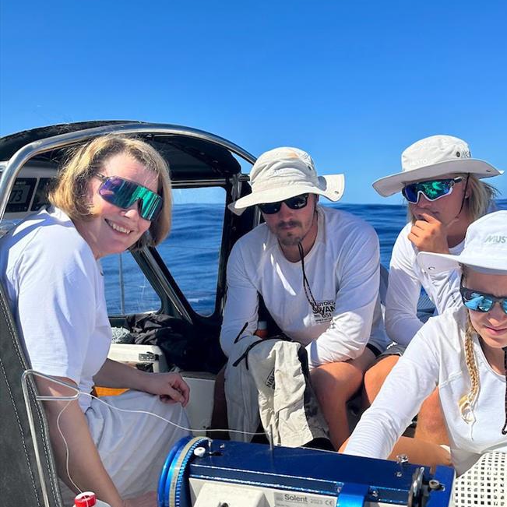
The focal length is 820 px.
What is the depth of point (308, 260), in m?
2.18
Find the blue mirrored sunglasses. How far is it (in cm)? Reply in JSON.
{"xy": [503, 302], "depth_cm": 144.7}
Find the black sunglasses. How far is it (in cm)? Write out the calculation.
Location: (288, 202)
Edge pixels: (259, 209), (307, 199)
Size in pixels = sqrt((307 - 259)^2 + (209 - 199)^2) = 49 px
Physical size: about 12.4 cm
Distance from the camera = focal length * physical size / size in pixels = 820 * 12.4 / 49 = 207.5 cm
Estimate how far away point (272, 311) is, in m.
2.25
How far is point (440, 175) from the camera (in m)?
2.07
